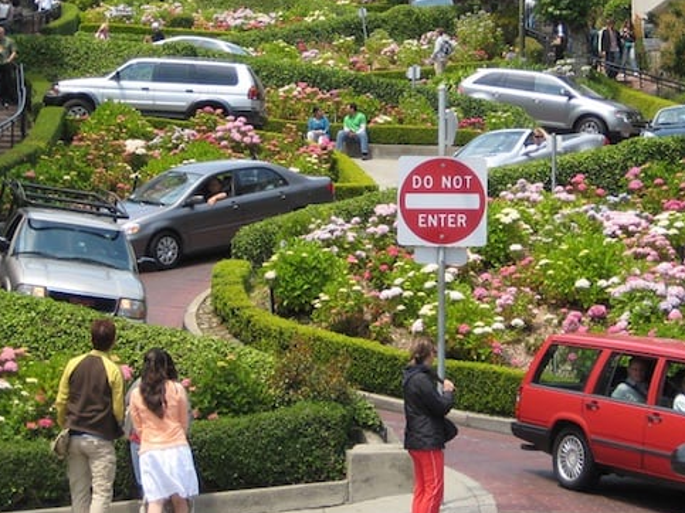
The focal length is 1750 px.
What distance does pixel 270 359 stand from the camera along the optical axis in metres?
15.4

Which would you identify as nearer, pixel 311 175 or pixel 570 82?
pixel 311 175

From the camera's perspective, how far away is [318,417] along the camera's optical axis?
1389 cm

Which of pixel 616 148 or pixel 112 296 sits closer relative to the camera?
pixel 112 296

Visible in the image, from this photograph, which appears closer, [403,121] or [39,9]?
[403,121]

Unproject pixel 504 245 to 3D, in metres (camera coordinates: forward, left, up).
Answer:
(24.61, -2.28, 0.15)

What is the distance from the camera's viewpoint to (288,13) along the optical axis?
65.4 meters

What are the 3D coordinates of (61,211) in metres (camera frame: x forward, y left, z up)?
(21.86, 3.50, 0.56)

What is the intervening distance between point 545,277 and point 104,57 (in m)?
22.6

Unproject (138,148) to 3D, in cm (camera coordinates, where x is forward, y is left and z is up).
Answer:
(3287, 384, 204)

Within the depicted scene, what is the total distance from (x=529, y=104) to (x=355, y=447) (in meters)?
27.5

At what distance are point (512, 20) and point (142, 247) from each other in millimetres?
33664

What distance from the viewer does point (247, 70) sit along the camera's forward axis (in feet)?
122

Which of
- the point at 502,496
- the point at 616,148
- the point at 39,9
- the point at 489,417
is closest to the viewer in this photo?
the point at 502,496

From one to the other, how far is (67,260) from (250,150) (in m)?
14.1

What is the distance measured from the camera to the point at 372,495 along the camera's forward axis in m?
14.1

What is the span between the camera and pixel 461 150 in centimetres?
3334

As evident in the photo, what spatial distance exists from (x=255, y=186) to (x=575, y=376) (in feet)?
42.5

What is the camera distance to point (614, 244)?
23531mm

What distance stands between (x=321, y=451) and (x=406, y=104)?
28.4 m

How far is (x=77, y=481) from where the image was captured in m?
12.1

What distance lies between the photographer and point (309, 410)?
13.9 meters

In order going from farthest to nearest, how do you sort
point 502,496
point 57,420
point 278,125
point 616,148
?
point 278,125, point 616,148, point 502,496, point 57,420
